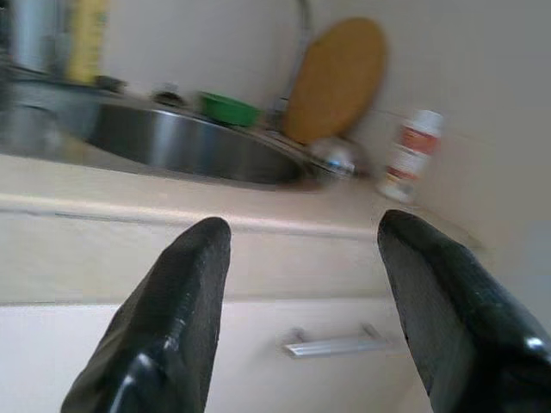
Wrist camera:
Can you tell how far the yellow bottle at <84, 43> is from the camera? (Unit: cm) Close to 61 centimeters.
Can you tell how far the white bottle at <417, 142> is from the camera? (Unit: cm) It's about 48 centimeters away.
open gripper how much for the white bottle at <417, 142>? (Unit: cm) It measures about 5 centimeters.
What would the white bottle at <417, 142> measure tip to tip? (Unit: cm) around 13 centimeters
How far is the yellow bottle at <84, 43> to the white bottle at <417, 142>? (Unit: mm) It's about 585 millimeters.
